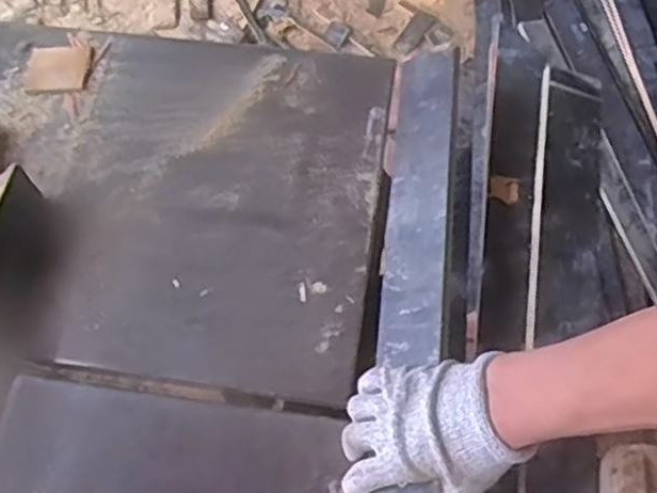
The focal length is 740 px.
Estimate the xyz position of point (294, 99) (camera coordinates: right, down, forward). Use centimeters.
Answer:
(-3.6, -15.7, 78.7)

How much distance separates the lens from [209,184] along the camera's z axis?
29.49 inches

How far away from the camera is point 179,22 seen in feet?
5.839

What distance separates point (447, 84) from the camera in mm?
711

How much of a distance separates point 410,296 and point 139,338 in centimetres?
25.4

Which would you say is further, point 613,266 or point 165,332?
point 613,266

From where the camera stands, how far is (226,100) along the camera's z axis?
787 mm

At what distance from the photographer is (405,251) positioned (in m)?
0.656

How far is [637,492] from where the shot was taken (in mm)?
559

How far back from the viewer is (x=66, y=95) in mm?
795

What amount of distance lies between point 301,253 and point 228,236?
0.074 metres

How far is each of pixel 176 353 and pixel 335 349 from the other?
14.5cm

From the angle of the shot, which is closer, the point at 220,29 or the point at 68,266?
the point at 68,266

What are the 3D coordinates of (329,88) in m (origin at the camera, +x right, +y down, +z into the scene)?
(0.001, -0.171, 0.795)

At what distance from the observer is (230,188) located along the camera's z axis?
2.449 feet

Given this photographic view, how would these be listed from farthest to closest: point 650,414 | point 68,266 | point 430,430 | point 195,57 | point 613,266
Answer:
point 613,266
point 195,57
point 68,266
point 430,430
point 650,414

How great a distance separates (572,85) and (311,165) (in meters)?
0.282

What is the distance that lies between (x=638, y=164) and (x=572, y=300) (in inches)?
36.94

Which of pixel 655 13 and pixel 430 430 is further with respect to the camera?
pixel 655 13

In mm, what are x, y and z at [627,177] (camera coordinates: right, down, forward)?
(603, -139, 1476)

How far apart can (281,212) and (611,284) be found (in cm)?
90.8

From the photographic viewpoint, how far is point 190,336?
68.2 cm

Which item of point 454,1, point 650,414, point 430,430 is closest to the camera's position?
point 650,414
